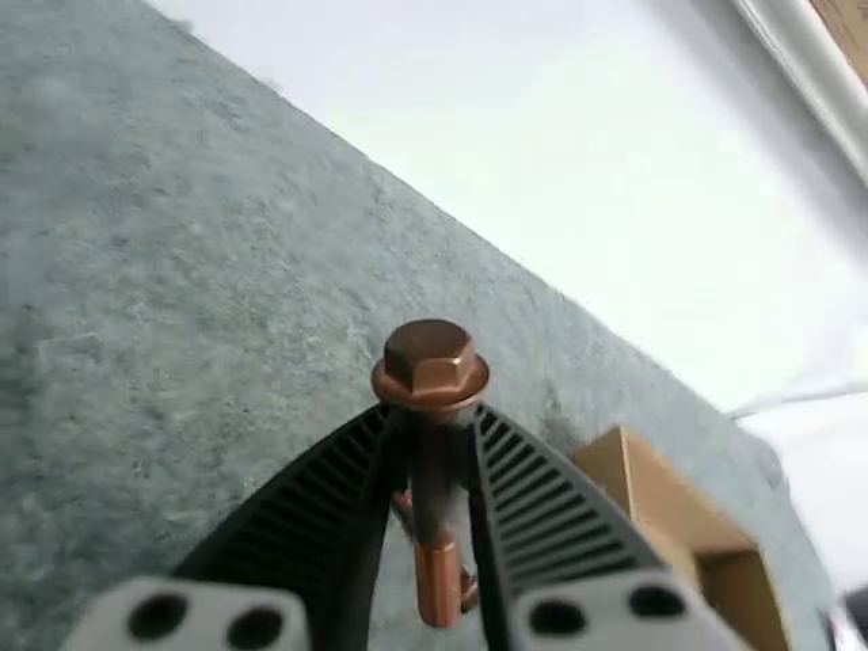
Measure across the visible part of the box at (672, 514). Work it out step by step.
True span ~ 16.2 cm
Endpoints: (597, 439), (783, 625)
Span in the image = sqrt((783 - 597)**2 + (625 - 439)**2) = 263 px
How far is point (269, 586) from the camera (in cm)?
8.1
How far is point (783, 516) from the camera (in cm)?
66.6
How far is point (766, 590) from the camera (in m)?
0.40
